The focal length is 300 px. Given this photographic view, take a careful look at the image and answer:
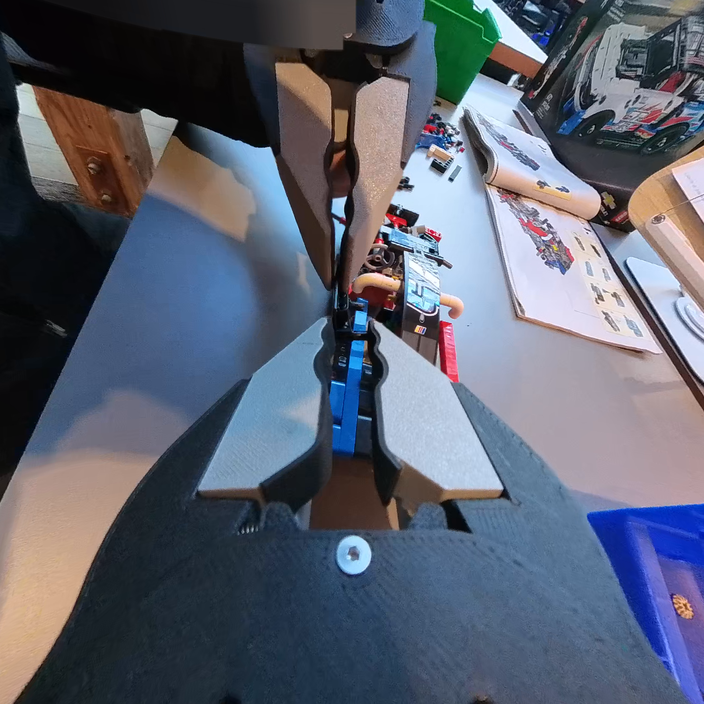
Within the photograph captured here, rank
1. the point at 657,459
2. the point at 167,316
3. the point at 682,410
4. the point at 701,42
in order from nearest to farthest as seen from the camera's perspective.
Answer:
the point at 167,316
the point at 657,459
the point at 682,410
the point at 701,42

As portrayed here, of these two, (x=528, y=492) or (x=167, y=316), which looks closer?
(x=528, y=492)

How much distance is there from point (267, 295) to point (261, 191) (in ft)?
0.414

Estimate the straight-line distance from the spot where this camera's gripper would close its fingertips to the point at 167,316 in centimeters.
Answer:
13.3

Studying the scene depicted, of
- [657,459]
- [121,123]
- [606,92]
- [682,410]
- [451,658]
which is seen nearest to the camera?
[451,658]

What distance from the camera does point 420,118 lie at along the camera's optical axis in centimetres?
14.3

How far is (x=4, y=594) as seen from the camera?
12.1cm

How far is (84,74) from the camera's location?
25.8 centimetres

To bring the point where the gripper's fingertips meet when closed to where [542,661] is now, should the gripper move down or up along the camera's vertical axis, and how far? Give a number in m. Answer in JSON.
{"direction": "down", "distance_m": 0.055}

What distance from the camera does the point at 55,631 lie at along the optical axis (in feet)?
0.395

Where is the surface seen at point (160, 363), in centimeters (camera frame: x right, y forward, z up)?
(-11.9, 18.3, -0.7)

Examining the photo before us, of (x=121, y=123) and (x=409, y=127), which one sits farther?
(x=121, y=123)

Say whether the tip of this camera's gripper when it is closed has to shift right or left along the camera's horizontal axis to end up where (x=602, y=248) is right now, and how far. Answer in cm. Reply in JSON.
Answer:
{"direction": "right", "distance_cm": 37.5}

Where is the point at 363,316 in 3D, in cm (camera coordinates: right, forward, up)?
(0.7, 18.6, 2.2)

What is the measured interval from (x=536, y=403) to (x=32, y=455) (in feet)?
1.110

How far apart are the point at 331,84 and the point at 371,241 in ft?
0.286

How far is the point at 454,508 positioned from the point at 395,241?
0.191 meters

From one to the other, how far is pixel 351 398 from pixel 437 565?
10.9 cm

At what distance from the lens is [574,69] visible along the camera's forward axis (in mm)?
590

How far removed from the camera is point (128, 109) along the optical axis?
0.302 meters

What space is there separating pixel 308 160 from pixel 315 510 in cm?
18.2

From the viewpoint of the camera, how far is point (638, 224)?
0.386 m

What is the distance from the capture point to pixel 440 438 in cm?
7.6

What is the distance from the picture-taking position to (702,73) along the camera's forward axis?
0.404 metres

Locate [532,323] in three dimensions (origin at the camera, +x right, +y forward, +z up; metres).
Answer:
(0.192, 0.313, 0.031)

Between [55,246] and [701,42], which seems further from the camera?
[701,42]

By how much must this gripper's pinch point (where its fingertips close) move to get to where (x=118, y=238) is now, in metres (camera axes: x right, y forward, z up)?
(-0.267, 0.187, 0.116)
